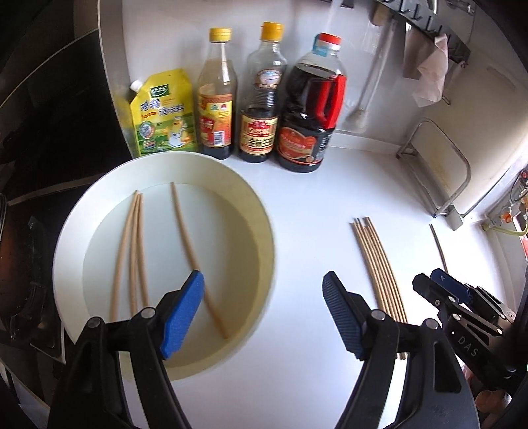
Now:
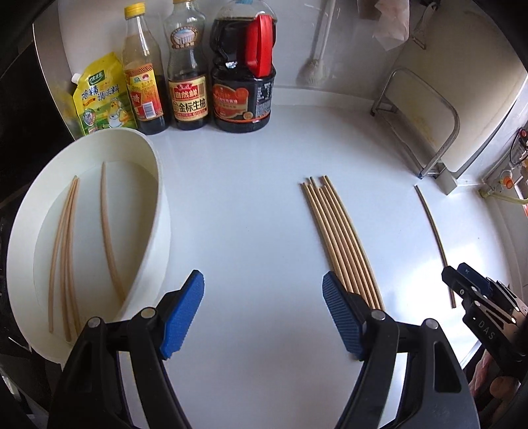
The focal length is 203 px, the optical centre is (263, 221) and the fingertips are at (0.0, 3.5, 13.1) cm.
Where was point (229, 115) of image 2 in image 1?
[294, 156]
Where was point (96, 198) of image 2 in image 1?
[170, 217]
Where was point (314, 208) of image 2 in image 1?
[362, 244]
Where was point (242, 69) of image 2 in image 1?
[312, 119]
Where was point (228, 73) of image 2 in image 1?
[299, 119]
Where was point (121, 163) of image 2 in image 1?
[193, 187]
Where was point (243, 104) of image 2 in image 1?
[308, 149]
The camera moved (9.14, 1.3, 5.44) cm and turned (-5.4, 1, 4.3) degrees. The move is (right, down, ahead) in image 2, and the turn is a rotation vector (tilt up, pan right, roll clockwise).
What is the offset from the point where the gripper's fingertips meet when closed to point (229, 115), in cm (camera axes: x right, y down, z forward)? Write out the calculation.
In image 1: (294, 156)
Lens distortion: too large to triangulate
Depth ≈ 28.1 cm
Right of the camera ≈ -5.4 cm
Down from the camera ≈ -16.4 cm
Offset = (right, down, depth) − fingertips = (-5.4, -16.4, 28.1) − (0.0, 3.5, 13.1) = (-5.4, -19.9, 15.0) cm
Between the fingers? no
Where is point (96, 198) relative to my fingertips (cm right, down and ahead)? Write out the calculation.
In image 1: (170, 217)
Lens distortion: too large to triangulate
Depth ≈ 20.5 cm
Right of the camera ≈ -22.7 cm
Down from the camera ≈ -3.1 cm
Offset = (right, down, depth) − fingertips = (-22.7, -3.1, 20.5) − (0.0, 3.5, 13.1) = (-22.7, -6.6, 7.4) cm
Between the fingers? no
